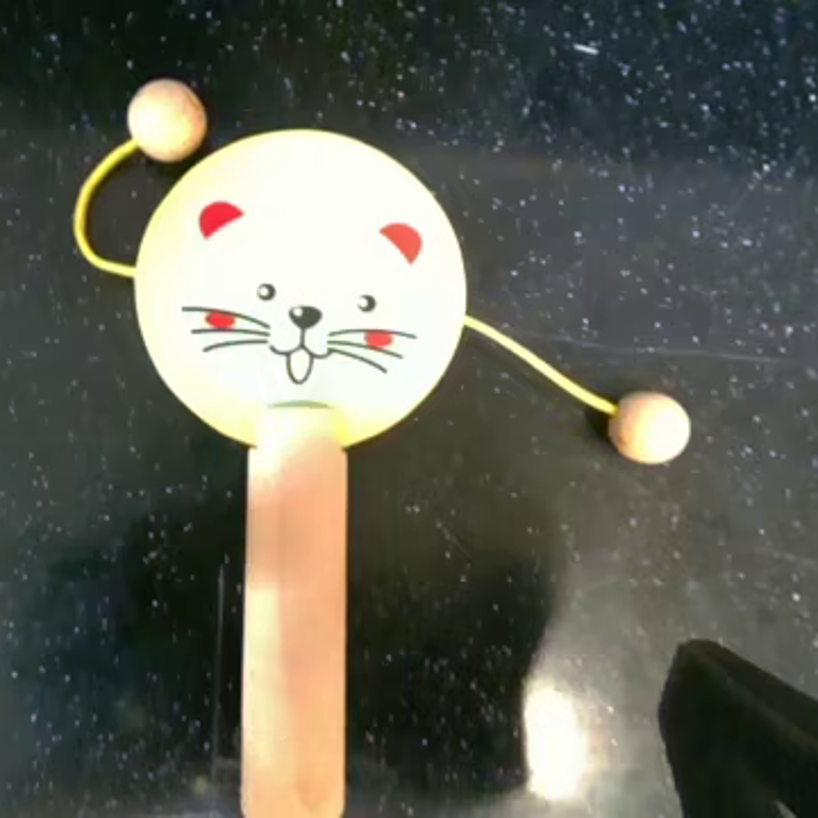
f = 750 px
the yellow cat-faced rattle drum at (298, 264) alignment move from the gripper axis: Left by 0.5 centimetres; up by 3.9 centimetres.
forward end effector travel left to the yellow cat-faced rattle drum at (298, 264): 4.2 centimetres.
